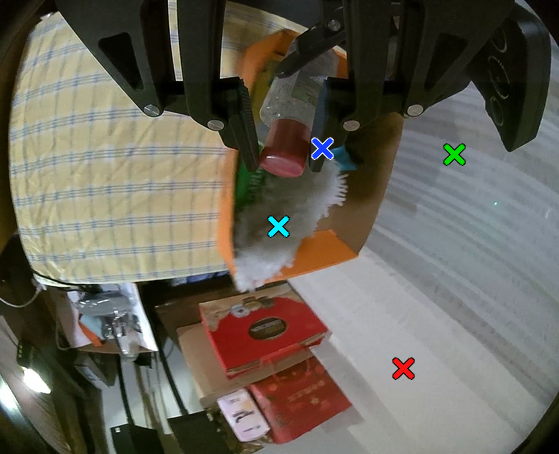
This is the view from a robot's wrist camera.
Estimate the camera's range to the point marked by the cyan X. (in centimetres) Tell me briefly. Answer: Roughly 24.7 centimeters from the viewpoint.
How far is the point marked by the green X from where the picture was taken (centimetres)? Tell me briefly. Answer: Close to 36.6 centimeters.
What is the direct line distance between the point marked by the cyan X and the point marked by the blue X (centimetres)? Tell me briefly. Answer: Straight line: 15.9 centimeters.
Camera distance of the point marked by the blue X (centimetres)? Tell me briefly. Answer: Depth: 9.5 centimeters.
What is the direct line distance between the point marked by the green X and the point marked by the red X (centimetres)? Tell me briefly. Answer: Around 48.7 centimeters, point to point.
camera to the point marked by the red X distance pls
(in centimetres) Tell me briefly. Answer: Somewhere near 31.1 centimeters.
